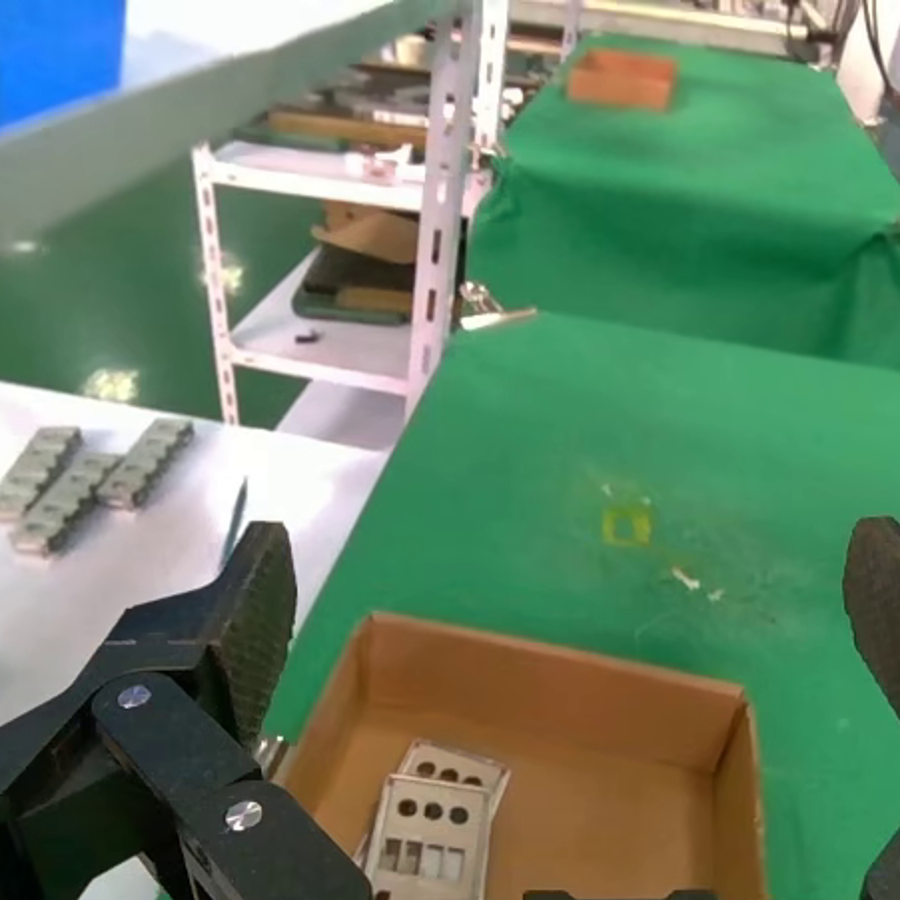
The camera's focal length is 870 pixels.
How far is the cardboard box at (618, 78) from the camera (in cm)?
151.8
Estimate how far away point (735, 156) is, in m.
1.304
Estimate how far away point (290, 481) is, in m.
0.751
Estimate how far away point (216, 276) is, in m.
1.541
